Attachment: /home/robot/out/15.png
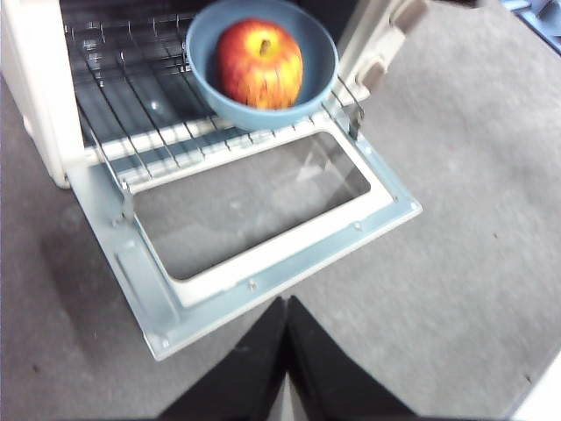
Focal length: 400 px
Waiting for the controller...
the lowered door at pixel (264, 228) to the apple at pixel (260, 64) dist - 15.5 cm.
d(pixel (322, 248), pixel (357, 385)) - 28.1 cm.
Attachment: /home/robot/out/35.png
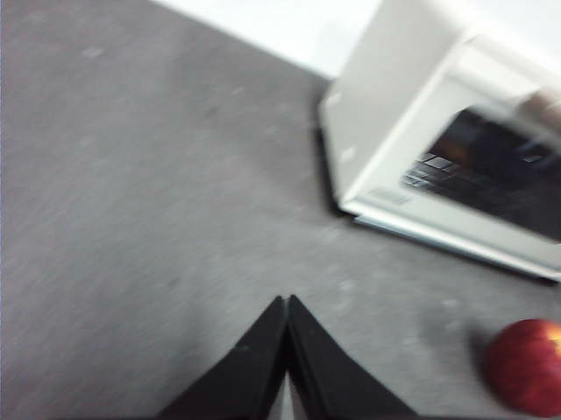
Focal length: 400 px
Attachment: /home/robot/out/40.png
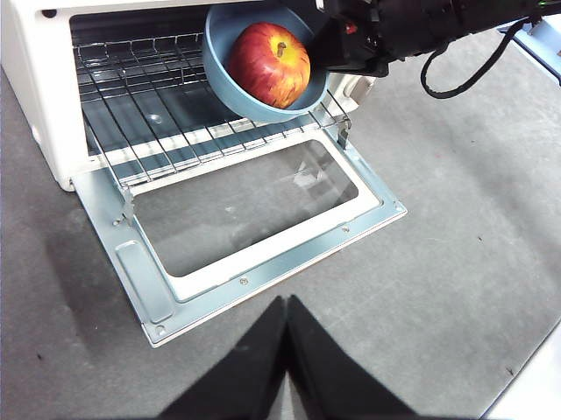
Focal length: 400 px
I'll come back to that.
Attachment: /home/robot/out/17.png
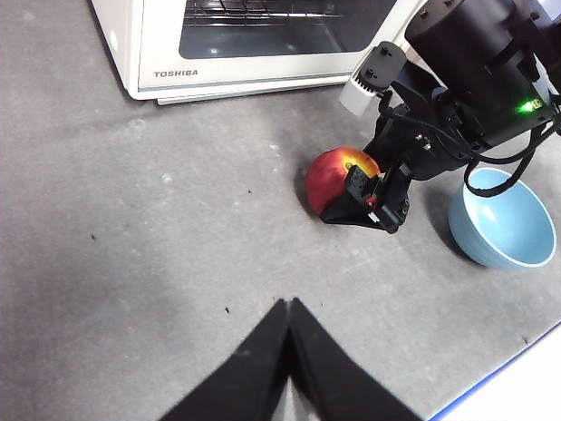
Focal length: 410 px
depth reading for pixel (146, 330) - 32.0 cm.
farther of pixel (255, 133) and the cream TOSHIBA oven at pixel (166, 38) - Pixel (255, 133).
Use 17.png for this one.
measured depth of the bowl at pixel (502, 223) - 49.2 cm.
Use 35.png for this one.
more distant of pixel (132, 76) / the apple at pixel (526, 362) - Pixel (132, 76).
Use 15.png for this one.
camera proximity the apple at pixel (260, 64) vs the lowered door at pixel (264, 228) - The apple.
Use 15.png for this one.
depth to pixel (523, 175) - 57.5 cm.
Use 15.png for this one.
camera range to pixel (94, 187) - 32.7 cm.
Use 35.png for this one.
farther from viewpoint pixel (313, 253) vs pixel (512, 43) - Pixel (313, 253).
